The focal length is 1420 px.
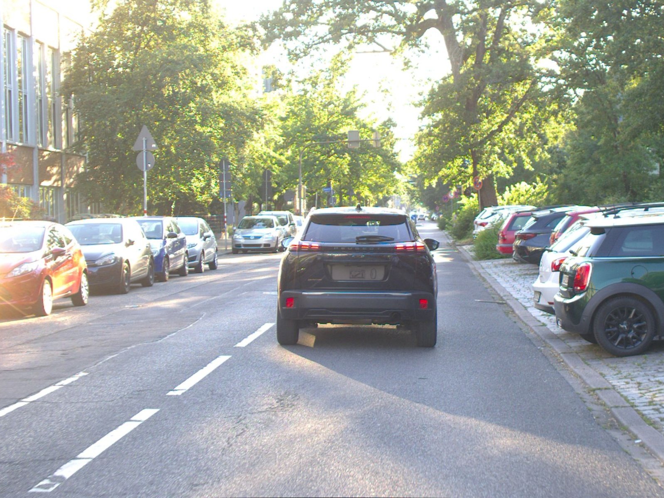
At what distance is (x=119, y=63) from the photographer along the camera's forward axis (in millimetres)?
58194

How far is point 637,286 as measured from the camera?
1450 centimetres

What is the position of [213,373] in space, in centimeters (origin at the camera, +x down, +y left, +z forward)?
(113, 109, 1301)

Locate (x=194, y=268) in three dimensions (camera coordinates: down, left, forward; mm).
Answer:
(466, 3352, 34770)

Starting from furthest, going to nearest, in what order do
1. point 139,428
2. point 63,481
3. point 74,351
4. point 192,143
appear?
1. point 192,143
2. point 74,351
3. point 139,428
4. point 63,481

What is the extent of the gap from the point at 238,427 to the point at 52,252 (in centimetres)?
1270

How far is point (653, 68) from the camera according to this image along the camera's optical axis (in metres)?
35.4

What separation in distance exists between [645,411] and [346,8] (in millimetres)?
48115

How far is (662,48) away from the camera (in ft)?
108

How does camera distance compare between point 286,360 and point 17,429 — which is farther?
point 286,360

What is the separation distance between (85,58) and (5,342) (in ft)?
148

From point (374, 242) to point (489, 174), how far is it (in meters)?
49.1

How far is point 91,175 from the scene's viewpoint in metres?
60.6

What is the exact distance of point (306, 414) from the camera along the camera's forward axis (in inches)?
413

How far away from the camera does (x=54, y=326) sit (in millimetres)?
18898

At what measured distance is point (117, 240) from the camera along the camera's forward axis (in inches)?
1089

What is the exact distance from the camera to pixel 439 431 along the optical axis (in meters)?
9.79

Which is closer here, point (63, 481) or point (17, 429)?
point (63, 481)

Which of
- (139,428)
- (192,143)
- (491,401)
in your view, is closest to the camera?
(139,428)

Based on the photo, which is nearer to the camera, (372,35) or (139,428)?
(139,428)

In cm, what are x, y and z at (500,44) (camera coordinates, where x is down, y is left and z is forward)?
(-888, -735, 6212)

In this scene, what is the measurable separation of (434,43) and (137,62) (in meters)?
12.5

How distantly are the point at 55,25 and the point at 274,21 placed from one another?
942 cm
